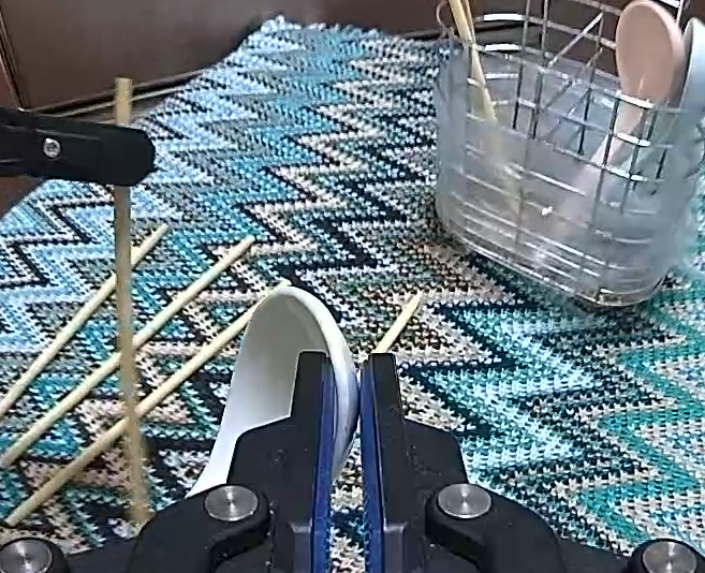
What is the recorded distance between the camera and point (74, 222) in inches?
16.18

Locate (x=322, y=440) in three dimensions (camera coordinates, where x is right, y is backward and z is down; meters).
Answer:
(-0.004, -0.097, 0.023)

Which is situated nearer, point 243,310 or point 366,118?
point 243,310

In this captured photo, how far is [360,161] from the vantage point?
0.44m

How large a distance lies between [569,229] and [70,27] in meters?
0.47

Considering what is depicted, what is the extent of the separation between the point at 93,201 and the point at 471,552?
406 millimetres

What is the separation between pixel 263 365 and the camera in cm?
20.4

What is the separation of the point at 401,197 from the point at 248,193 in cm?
9.9

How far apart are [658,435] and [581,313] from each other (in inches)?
3.28

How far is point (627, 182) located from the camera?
28.6 centimetres

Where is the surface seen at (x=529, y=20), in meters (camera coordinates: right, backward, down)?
(0.202, -0.685, -0.295)

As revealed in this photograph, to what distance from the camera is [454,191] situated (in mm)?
360

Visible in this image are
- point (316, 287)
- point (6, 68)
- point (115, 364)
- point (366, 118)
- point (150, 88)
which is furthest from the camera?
point (150, 88)

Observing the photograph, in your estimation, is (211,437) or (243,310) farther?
(243,310)

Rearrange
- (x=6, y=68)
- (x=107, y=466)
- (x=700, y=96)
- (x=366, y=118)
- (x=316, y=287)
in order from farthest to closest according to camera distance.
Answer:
(x=6, y=68)
(x=366, y=118)
(x=316, y=287)
(x=107, y=466)
(x=700, y=96)

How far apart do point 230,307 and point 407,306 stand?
0.10 metres

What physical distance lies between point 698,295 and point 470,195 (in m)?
0.15

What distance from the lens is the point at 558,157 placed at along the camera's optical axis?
30.2 centimetres

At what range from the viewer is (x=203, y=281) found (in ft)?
1.20

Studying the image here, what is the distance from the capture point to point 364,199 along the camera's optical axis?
41.3cm

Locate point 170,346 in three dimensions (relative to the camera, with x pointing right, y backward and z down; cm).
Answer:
(-9.5, -33.8, 3.3)

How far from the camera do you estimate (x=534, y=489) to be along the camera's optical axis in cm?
27.4

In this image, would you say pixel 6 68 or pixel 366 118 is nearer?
pixel 366 118
